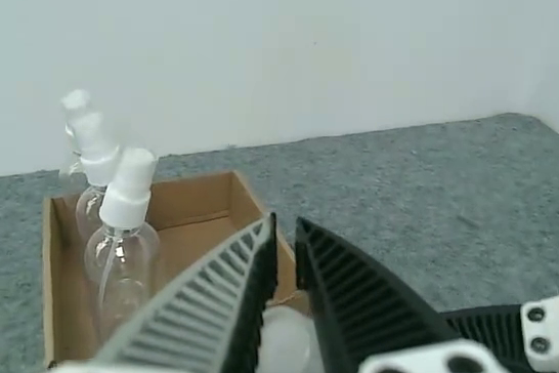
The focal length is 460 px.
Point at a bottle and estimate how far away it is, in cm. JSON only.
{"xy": [121, 253], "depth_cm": 26.4}
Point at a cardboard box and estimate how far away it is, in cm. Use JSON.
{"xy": [197, 212], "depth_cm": 43.1}
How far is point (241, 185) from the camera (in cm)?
42.1
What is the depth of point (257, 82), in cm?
54.8
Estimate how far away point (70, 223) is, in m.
0.380
